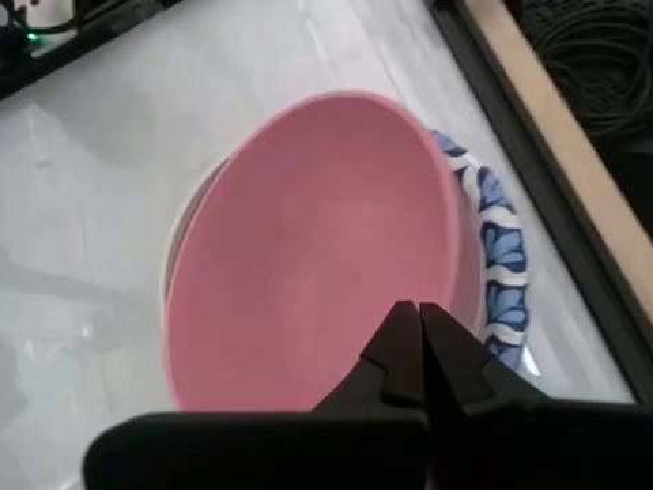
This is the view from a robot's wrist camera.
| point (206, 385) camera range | 19 centimeters |
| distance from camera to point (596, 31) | 51 centimeters |
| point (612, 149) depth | 48 centimeters |
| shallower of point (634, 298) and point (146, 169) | point (634, 298) |
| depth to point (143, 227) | 36 centimeters |
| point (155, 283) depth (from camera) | 34 centimeters |
